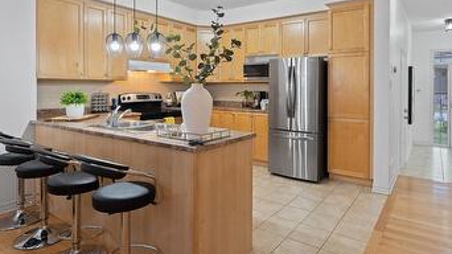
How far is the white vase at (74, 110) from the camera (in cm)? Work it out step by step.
Edges: (65, 110), (85, 110)
Physical span ≈ 24.2 cm
Apparent span = 85 - 65 = 20 px
Focal length ≈ 290 px
Distance = focal length * physical span / apparent span = 290 * 24.2 / 20 = 350.9 cm
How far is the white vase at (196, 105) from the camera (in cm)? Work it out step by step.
Edges: (196, 82), (196, 134)
Physical span ≈ 39.3 cm
Apparent span = 134 - 82 = 52 px
Distance = focal length * physical span / apparent span = 290 * 39.3 / 52 = 219.2 cm
